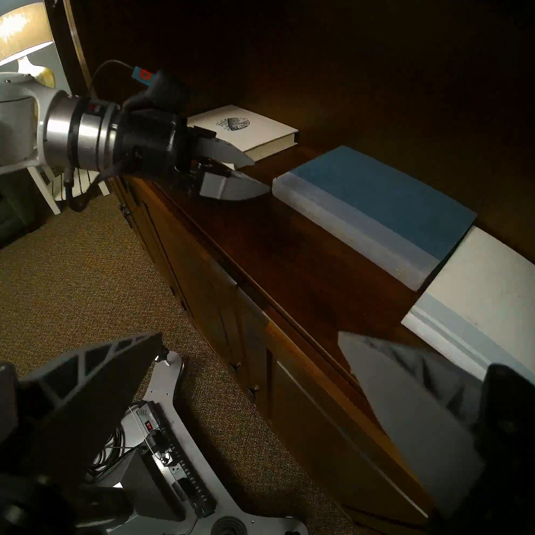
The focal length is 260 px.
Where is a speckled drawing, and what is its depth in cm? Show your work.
Position in the image: (234, 123)
Endpoints: (216, 124), (249, 124)
Size in pixels = 249 - 216 = 33 px
Actual size ≈ 7.1 cm
Depth = focal length * actual size / size in pixels = 260 * 7.1 / 33 = 55.9 cm
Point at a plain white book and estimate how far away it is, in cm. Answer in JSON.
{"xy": [490, 307], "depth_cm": 23.3}
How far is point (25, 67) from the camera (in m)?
1.17
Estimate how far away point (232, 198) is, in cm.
27.0
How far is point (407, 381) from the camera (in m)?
0.07
